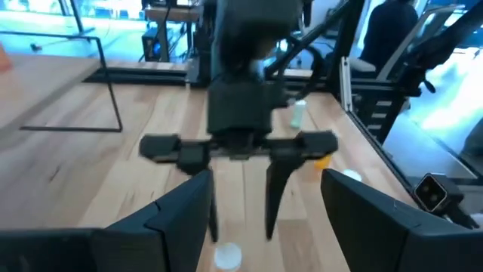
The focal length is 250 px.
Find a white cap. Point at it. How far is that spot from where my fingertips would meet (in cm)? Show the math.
Where the fingertips would meet: at (266, 181), depth ≈ 11.0 cm
White cap: at (227, 251), depth ≈ 30.3 cm
Ahead = object depth − fingertip depth = 30.3 − 11.0 = 19.3 cm
Right of the fingertips ≈ -3.1 cm
Down from the fingertips ≈ 12.2 cm
Distance = √(ahead² + right² + down²) = √(19.3² + (-3.1)² + 12.2²) = 23.0 cm
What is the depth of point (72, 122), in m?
0.506
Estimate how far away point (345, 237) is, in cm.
8.5
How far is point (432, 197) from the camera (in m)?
0.358
